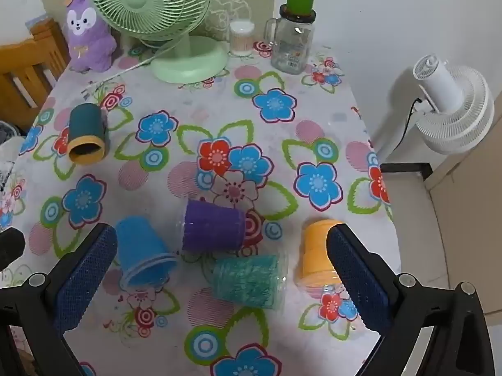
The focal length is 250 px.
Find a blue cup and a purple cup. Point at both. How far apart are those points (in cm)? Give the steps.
Blue cup: pixel (146, 263), depth ≈ 24.5 cm
Purple cup: pixel (210, 227), depth ≈ 27.6 cm
Gap across the image ≈ 7.6 cm
Depth gap = 27.6 − 24.5 = 3.1 cm
Total distance = √(gap across the image² + depth gap²) = √(7.6² + 3.1²) = 8.2 cm
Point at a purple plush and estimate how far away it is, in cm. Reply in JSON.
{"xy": [92, 44], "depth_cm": 48.8}
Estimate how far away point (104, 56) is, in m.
0.525
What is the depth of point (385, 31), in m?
0.526
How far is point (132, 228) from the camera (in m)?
0.288
